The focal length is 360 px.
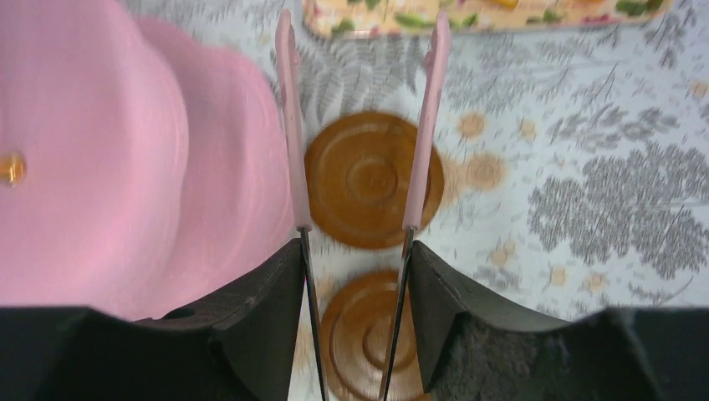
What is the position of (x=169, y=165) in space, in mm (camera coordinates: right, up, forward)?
(-87, 18, 167)

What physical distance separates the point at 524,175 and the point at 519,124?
4.1 centimetres

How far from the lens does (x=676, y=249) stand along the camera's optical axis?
0.912 feet

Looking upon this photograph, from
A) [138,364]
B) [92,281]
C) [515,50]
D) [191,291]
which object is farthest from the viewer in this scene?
[515,50]

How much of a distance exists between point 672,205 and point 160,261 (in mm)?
360

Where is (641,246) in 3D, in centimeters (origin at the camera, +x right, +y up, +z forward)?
(22.1, -3.2, 27.9)

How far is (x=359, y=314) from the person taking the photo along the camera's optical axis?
268 mm

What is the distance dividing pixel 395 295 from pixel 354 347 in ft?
0.160

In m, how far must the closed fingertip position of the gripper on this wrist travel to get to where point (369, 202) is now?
0.130

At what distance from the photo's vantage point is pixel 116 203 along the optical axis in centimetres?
17.5

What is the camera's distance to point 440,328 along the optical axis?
9.0 cm

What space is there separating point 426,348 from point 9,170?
21.5 cm

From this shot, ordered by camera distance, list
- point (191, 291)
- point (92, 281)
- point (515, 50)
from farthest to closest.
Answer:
point (515, 50)
point (191, 291)
point (92, 281)

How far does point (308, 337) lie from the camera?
275mm

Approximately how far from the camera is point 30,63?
17.4 cm

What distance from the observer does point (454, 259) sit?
0.917ft

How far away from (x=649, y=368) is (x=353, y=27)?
1.025 feet

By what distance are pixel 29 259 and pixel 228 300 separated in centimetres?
16.3

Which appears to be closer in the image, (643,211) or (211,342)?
(211,342)

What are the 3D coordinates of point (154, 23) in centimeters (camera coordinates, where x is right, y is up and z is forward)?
(-16.6, 14.7, 29.1)

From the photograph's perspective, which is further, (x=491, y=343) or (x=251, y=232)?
(x=251, y=232)

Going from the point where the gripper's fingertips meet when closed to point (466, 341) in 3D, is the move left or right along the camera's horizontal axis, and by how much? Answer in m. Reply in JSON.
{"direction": "right", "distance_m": 0.021}

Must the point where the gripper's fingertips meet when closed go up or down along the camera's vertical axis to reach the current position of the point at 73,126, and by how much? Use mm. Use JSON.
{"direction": "up", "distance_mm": 56}

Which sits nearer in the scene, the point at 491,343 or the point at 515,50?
the point at 491,343

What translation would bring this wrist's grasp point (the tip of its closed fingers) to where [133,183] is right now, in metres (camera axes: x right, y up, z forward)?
(-0.107, 0.029, 0.023)

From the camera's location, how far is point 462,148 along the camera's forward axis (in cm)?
28.8

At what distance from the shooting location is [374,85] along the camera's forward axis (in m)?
0.294
